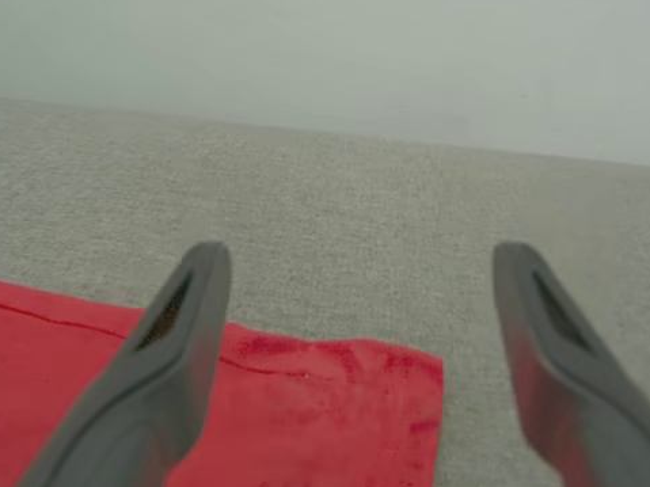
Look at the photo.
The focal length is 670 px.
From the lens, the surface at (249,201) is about 12.5 inches away.
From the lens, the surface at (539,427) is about 3.3 inches away.
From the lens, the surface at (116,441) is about 3.0 inches away.
